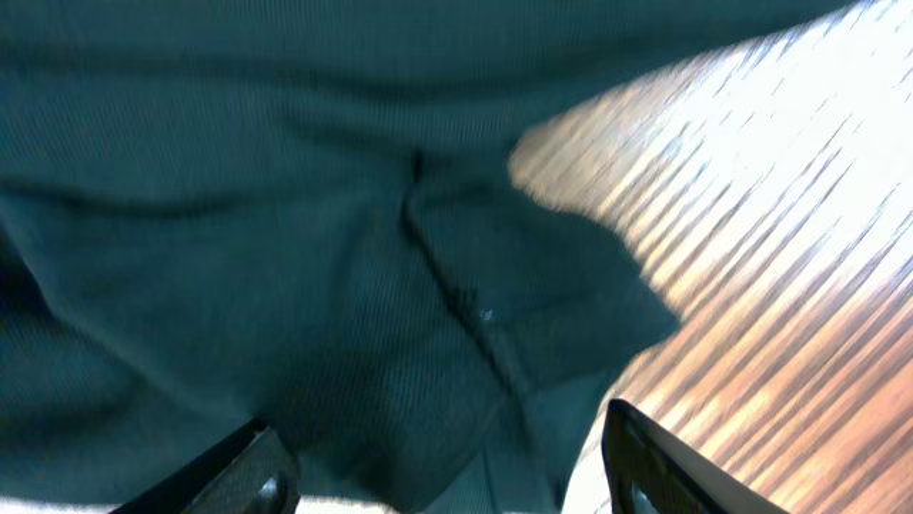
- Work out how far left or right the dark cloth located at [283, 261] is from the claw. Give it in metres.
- That's 0.040m left.
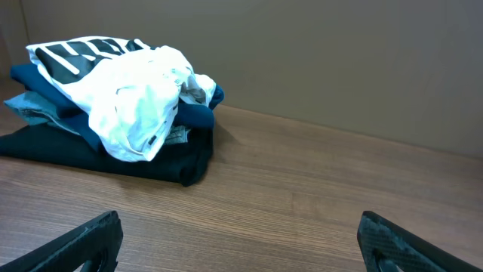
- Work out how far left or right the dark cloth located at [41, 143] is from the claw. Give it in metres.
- That's 0.276m left.
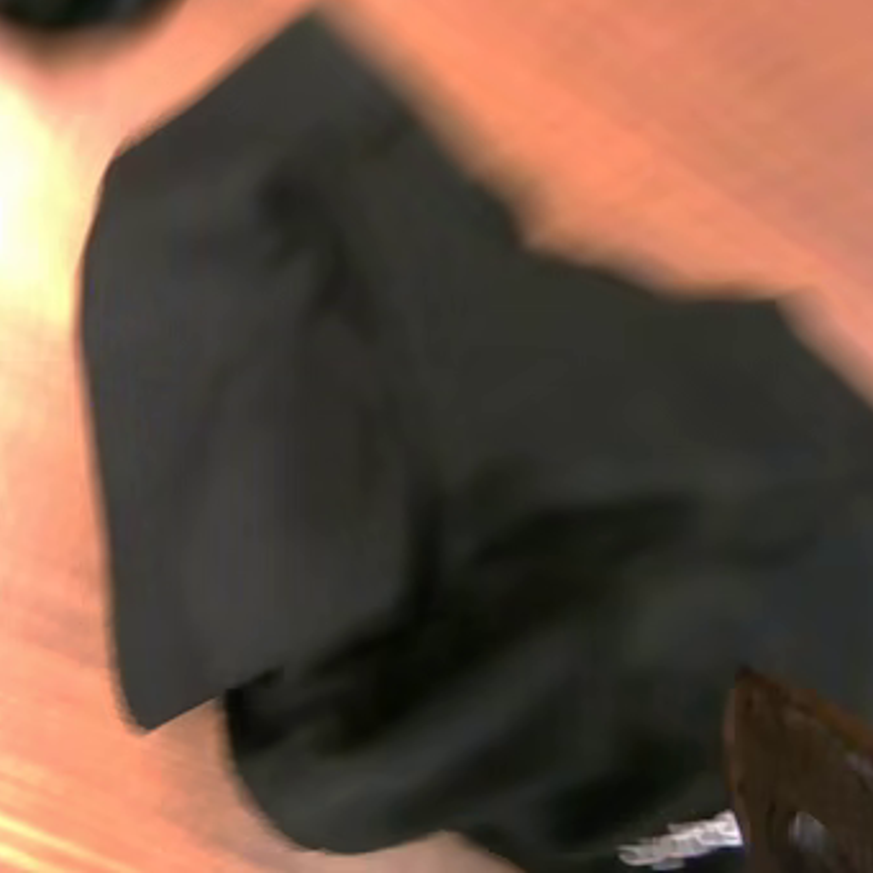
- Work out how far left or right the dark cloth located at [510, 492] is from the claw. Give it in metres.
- That's 0.061m right.
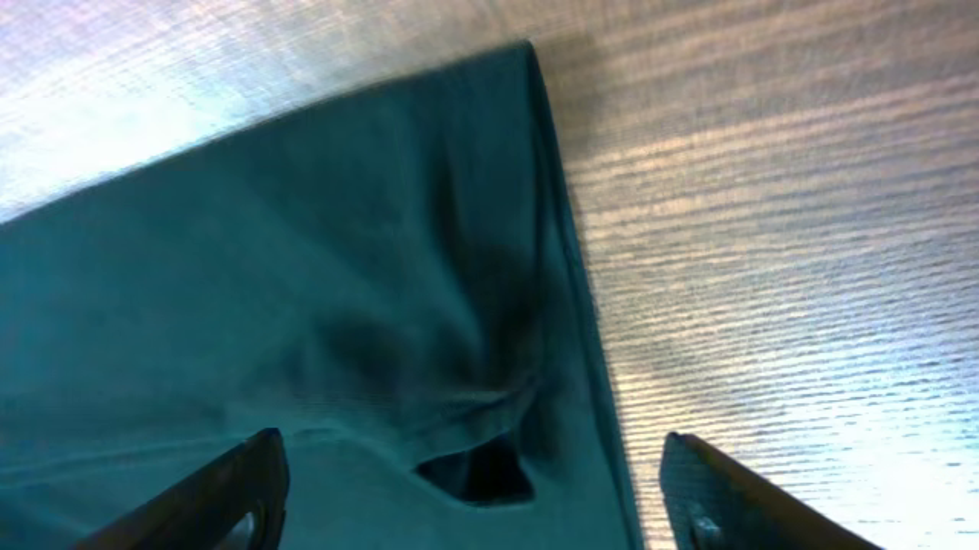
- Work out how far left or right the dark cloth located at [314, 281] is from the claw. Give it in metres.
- That's 0.055m left.
